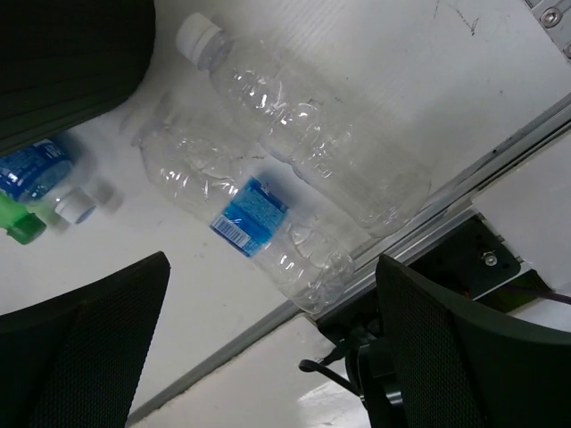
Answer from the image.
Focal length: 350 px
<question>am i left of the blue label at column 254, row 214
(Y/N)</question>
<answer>N</answer>
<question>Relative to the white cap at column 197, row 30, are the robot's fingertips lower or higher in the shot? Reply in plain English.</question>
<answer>In the shot, the robot's fingertips appear lower than the white cap at column 197, row 30.</answer>
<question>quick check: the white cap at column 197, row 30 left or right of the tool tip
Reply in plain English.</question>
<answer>For alignment with the white cap at column 197, row 30, the direction of travel is left.</answer>
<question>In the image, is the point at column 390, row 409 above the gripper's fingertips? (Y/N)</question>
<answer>N.</answer>
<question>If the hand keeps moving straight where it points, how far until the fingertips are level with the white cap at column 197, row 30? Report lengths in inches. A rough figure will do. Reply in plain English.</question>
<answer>For the fingertips to be even with the white cap at column 197, row 30, the arm must advance 8 in.</answer>
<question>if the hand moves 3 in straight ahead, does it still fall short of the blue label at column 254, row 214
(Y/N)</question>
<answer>Y</answer>
